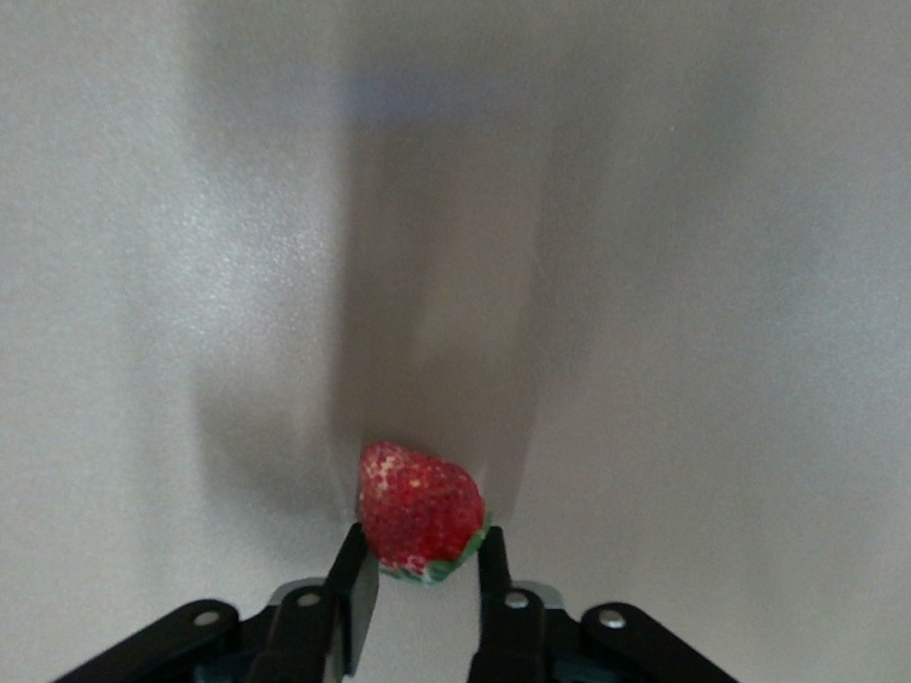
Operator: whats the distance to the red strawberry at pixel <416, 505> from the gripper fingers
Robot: 41 mm.
